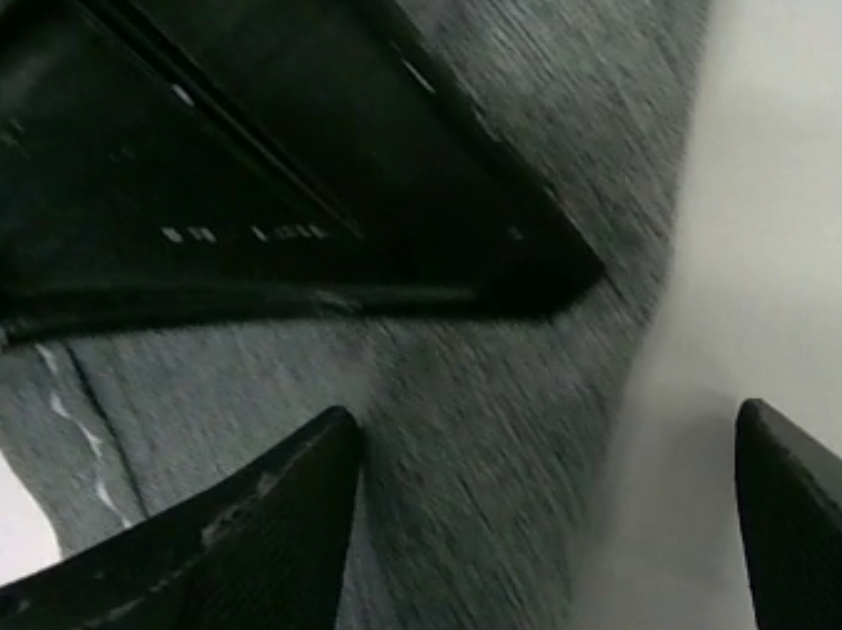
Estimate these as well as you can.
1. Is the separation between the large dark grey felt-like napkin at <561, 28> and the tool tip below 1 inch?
no
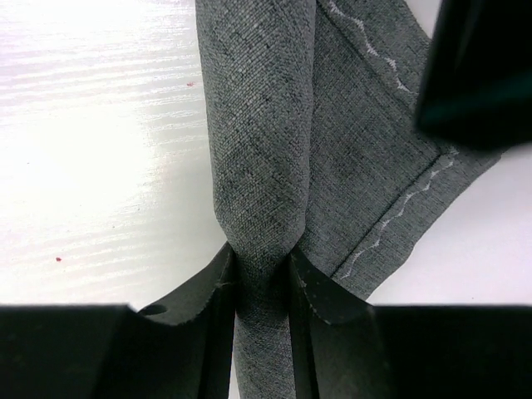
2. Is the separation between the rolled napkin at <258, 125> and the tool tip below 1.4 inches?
no
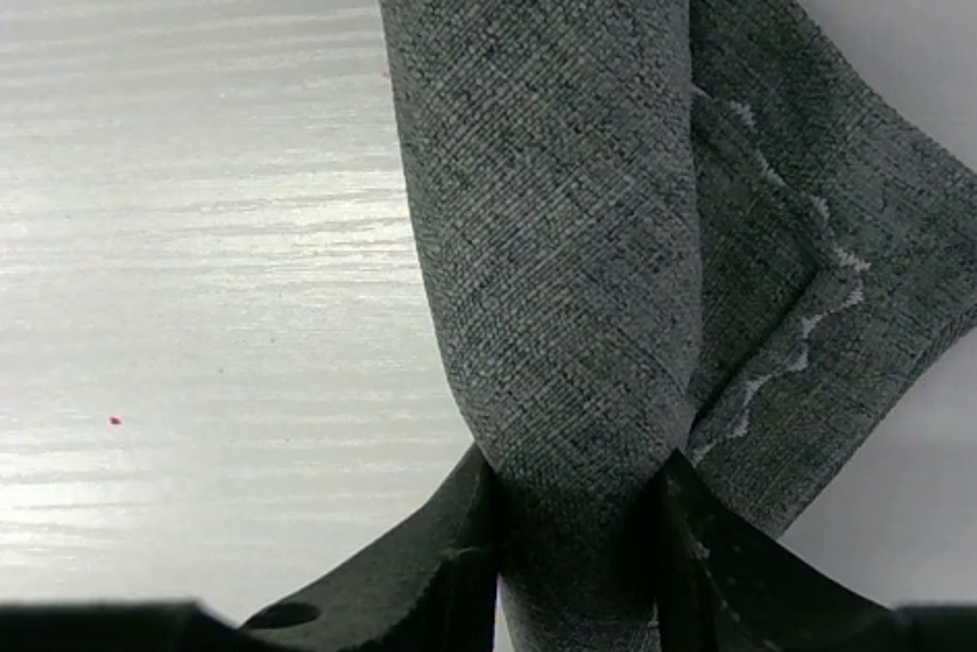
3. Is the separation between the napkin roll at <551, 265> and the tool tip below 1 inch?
no
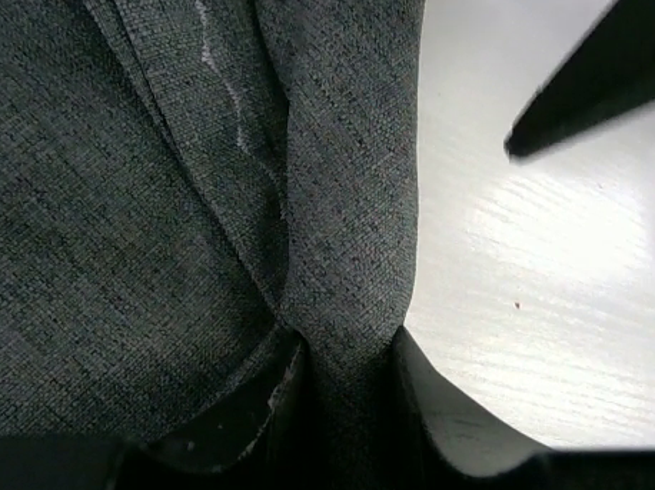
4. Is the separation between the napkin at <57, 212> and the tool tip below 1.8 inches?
no
